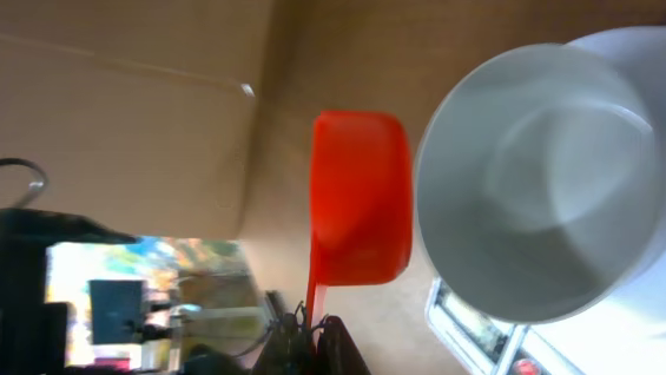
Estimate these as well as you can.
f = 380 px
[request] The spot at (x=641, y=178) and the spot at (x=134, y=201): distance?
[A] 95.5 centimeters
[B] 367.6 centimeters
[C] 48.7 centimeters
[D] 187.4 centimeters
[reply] A
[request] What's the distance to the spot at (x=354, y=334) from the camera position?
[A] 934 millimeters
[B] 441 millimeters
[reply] B
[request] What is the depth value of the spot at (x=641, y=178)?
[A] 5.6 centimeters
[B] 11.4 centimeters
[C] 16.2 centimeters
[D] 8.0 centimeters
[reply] C
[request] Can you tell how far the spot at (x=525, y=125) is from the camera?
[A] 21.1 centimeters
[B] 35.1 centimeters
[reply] A
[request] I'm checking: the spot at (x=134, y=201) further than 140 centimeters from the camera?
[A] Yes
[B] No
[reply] B
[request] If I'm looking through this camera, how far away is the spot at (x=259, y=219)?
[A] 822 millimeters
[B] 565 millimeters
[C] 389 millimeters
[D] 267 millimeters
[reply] A
